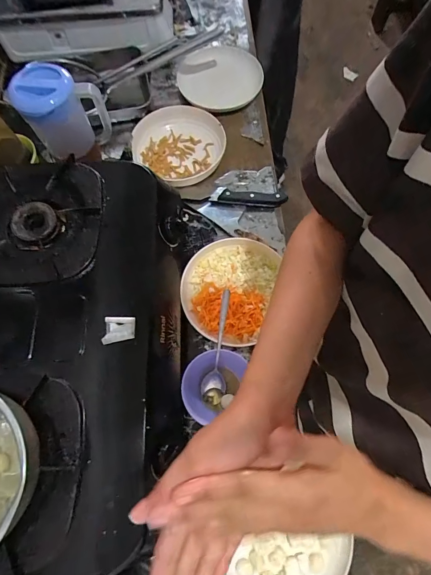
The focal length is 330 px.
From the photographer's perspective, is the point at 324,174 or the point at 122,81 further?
the point at 122,81

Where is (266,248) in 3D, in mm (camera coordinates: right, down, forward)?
(93, -70, 591)

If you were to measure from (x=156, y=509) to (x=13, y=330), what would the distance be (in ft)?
1.668

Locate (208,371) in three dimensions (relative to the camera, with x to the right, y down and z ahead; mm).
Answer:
(-11, 133, 519)

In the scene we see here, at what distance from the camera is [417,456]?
0.928 feet

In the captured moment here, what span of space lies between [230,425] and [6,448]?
30.8cm

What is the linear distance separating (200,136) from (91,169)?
0.266 m

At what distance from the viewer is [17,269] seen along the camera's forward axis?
1.621 ft

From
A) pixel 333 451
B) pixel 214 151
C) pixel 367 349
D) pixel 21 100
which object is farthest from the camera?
pixel 214 151

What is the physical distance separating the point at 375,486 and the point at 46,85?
68.5 centimetres

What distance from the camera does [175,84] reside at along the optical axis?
0.802m

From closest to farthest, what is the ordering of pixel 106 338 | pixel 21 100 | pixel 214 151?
1. pixel 106 338
2. pixel 21 100
3. pixel 214 151

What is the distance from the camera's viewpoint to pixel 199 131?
0.702 meters

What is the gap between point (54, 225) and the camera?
52.6cm

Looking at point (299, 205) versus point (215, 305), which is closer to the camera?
point (215, 305)

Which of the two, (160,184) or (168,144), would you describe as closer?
(160,184)

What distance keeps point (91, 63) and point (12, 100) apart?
0.370 metres

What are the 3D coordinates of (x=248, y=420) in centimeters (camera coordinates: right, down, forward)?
(2.4, 9.7, 23.9)

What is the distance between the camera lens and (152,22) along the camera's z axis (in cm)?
78.7

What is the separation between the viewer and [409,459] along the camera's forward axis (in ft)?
0.940

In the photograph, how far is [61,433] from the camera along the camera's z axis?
0.419m

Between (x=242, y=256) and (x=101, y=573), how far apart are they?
1.570 feet

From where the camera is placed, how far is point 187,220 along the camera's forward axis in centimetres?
65.6
